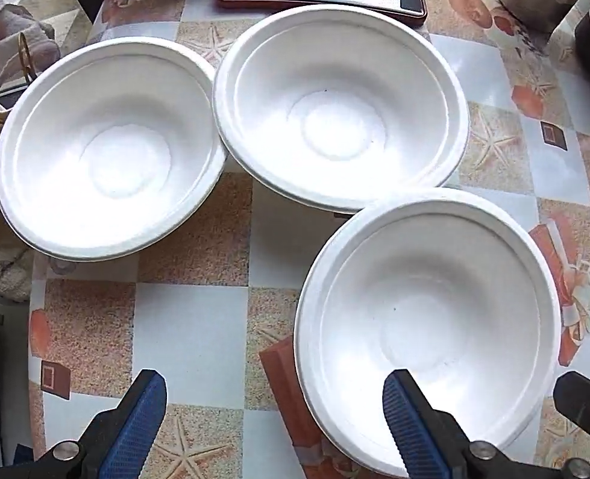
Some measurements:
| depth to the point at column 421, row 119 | 20.6 centimetres. |
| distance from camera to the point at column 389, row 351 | 18.8 centimetres. |
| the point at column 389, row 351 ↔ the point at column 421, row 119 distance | 13.5 centimetres. |
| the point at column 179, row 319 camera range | 19.0 centimetres. |
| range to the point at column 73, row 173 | 19.6 centimetres. |
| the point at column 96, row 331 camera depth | 18.2 centimetres. |
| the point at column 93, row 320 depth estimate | 18.4 centimetres. |
